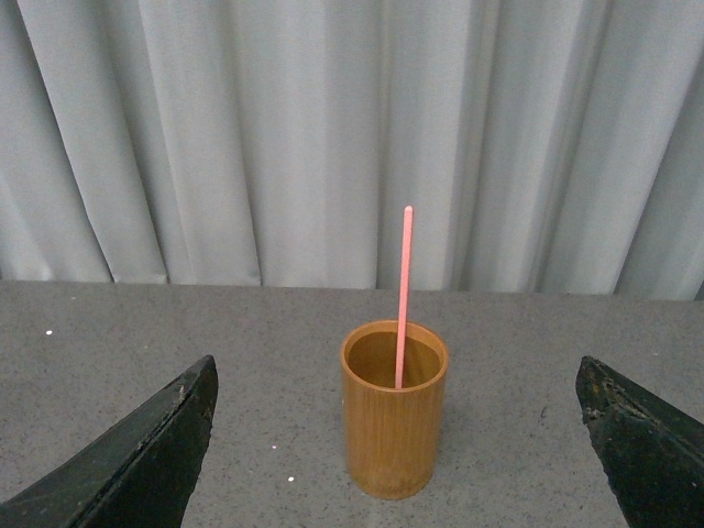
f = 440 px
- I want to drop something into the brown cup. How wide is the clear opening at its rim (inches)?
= 3.0
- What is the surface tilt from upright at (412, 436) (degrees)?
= 0
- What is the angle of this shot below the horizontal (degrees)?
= 30
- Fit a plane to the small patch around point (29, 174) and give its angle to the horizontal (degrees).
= 89
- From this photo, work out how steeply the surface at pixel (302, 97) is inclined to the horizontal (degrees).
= 89
